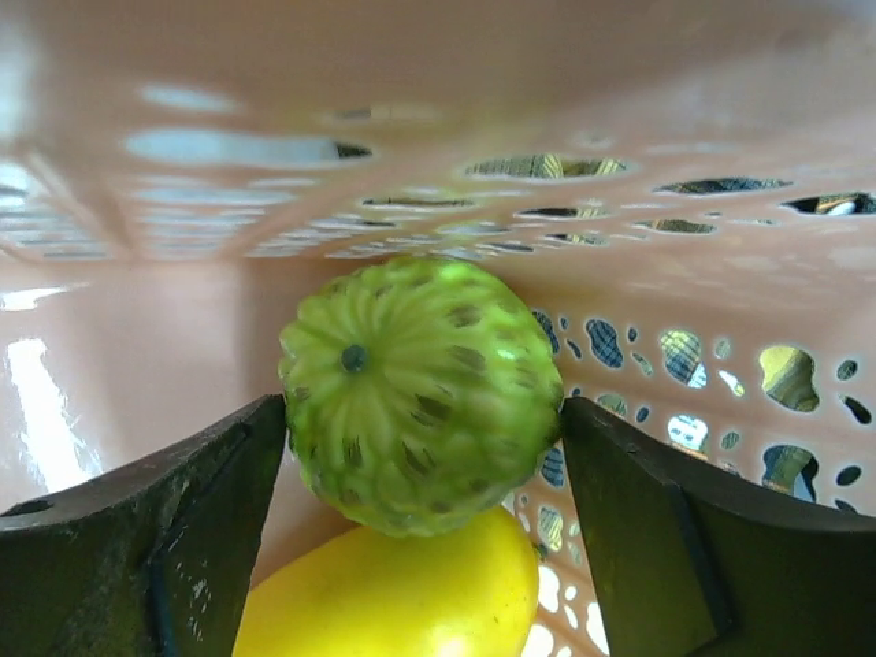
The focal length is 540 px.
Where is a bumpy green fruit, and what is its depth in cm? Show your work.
Position in the image: (420, 377)
Opposite edges: (379, 264), (462, 525)
Size in pixels = √((462 - 379)² + (525 - 264)²) = 274 px
Real size ≈ 6.8 cm
Depth = focal length × real size / size in pixels = 540 × 6.8 / 274 = 13.4 cm
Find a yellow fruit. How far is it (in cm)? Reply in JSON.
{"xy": [372, 594], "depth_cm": 14.5}
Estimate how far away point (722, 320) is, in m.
0.116
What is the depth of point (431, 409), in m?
0.121
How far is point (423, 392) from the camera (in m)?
0.122
